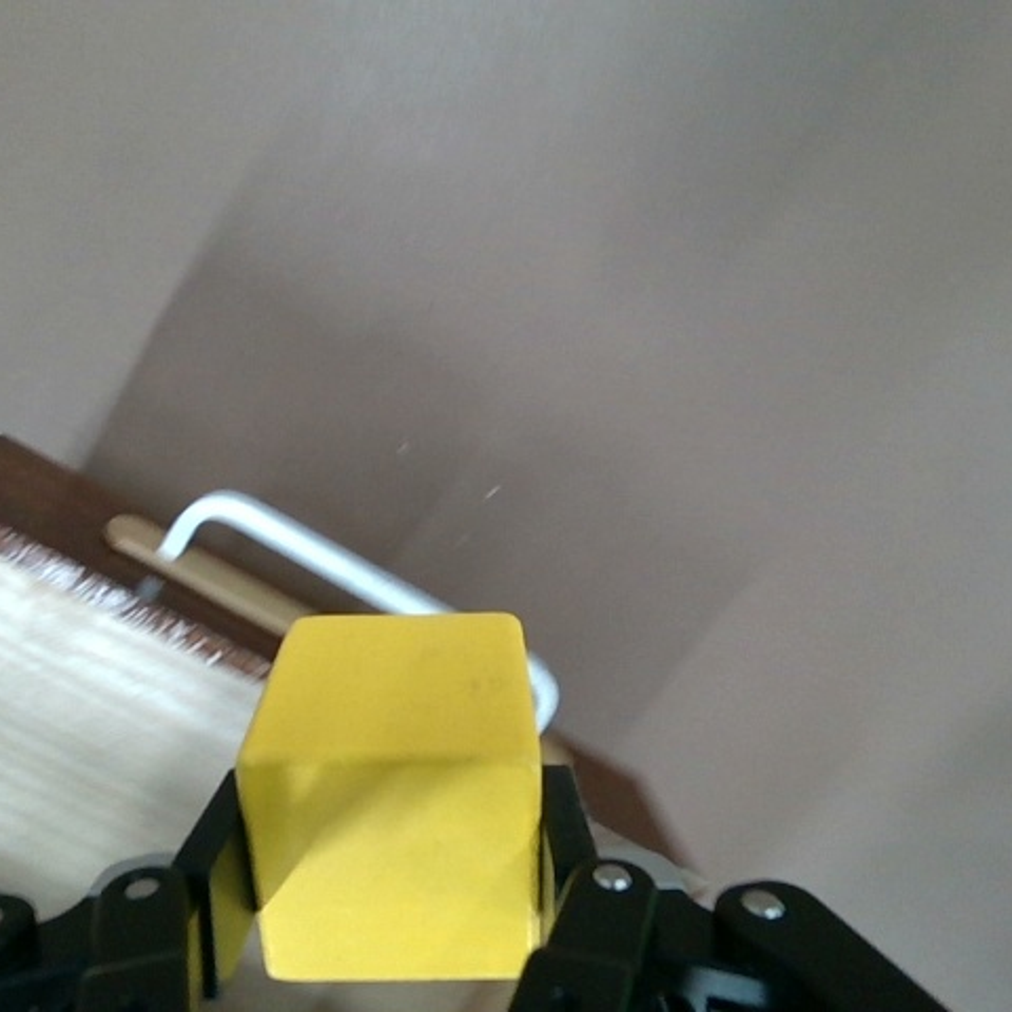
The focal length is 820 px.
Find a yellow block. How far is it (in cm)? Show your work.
Pixel: (395, 738)
Endpoints: (239, 800), (543, 796)
Size in pixels = sqrt((543 - 239)**2 + (800 - 796)**2) = 304 px
True size ~ 4.9 cm
Depth = focal length * true size / size in pixels = 820 * 4.9 / 304 = 13.2 cm
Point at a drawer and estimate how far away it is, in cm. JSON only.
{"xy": [5, 677], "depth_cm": 33.2}
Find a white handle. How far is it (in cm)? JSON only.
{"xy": [300, 547], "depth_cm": 30.6}
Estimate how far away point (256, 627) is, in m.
0.293
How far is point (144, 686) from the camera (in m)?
0.338
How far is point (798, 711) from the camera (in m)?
0.506
